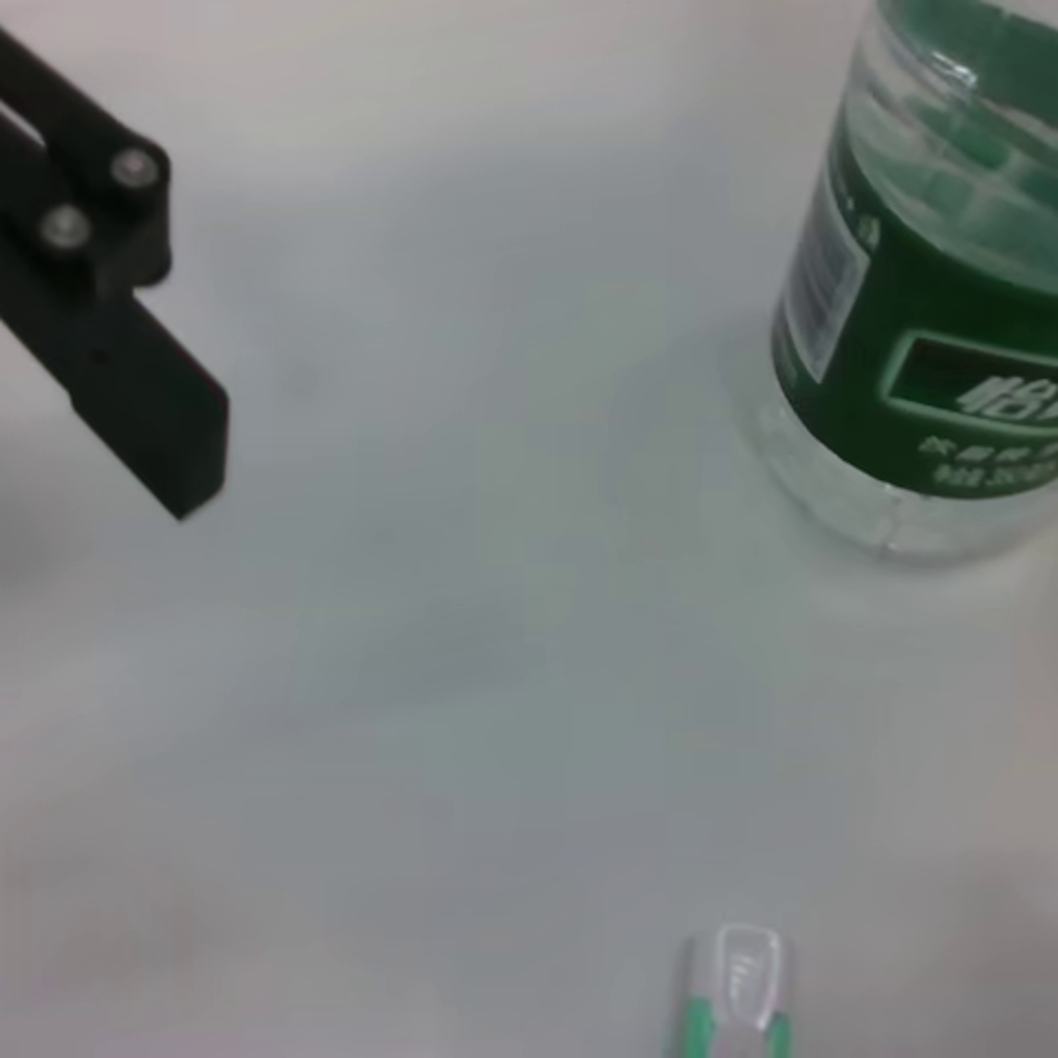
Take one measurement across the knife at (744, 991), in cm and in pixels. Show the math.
Actual size ≈ 1.5 cm
Endpoints: (682, 991), (785, 991)
Size in pixels = 785 − 682 = 103 px
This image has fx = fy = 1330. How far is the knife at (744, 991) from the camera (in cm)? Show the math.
Distance = focal length × actual size ÷ size in pixels = 1330 × 1.5 ÷ 103 = 19.4 cm
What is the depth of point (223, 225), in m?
0.272
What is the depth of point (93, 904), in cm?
20.9
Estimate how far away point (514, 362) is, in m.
0.259
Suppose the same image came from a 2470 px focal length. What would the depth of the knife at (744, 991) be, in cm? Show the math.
Distance = focal length × actual size ÷ size in pixels = 2470 × 1.5 ÷ 103 = 36.0 cm
